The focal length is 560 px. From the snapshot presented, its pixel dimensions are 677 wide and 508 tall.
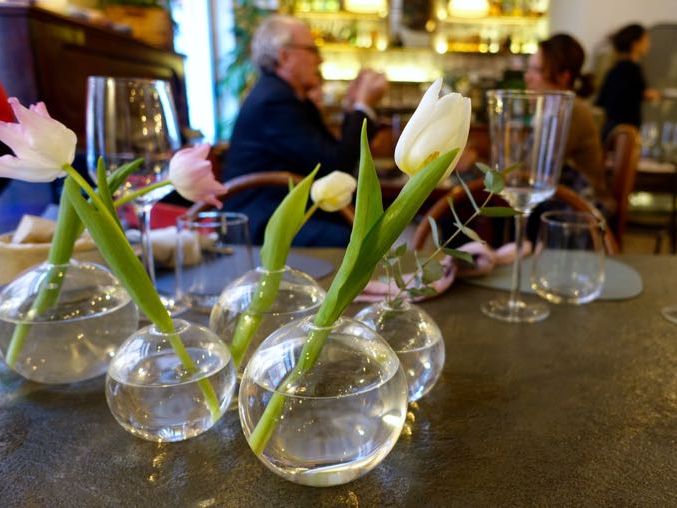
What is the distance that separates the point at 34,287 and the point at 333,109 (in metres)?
4.24

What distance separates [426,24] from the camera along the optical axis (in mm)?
4480

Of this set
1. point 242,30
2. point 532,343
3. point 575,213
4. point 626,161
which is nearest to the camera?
point 532,343

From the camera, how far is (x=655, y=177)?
262cm

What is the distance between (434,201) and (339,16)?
10.3 feet

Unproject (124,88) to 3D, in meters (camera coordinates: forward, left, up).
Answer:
(0.59, 0.23, 0.17)

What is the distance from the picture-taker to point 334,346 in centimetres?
34

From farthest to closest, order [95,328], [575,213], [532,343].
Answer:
[575,213], [532,343], [95,328]

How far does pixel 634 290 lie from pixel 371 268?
556mm

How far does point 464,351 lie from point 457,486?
218 millimetres

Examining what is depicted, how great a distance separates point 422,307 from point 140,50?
2.29 meters

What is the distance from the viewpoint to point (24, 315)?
1.48 feet

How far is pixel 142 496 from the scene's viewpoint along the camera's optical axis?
33 cm

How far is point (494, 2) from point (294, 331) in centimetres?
478

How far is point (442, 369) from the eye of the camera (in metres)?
0.50

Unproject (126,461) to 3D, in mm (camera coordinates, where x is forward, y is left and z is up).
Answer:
(368, 140, -137)

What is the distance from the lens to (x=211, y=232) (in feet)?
2.08

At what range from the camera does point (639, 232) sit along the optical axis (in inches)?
146

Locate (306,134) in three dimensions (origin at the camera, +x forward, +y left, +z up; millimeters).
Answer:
(1761, 101, 378)

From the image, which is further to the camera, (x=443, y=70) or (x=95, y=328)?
(x=443, y=70)

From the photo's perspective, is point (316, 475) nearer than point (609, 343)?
Yes

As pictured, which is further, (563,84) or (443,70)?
(443,70)

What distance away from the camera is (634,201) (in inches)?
163
